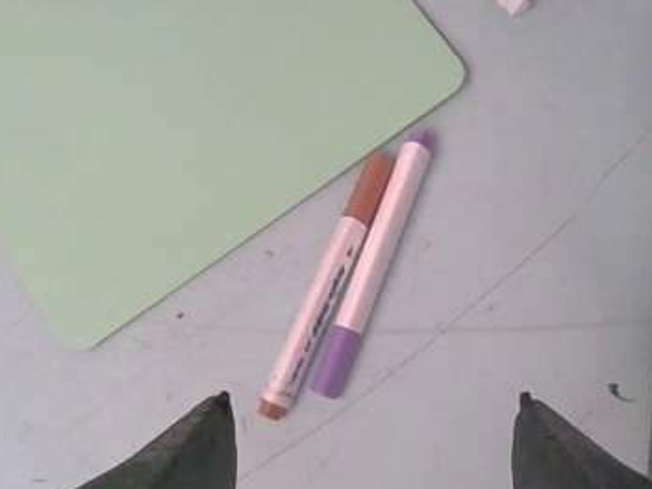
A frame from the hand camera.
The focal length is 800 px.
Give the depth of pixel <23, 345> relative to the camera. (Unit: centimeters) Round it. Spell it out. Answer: Thirty-seven centimetres
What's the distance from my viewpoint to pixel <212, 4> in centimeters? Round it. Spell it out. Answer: Thirty-nine centimetres
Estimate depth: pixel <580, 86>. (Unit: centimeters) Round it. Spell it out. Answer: Thirty-six centimetres
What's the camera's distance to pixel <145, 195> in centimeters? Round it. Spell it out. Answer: Thirty-seven centimetres
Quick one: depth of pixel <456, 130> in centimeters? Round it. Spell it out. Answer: Thirty-six centimetres
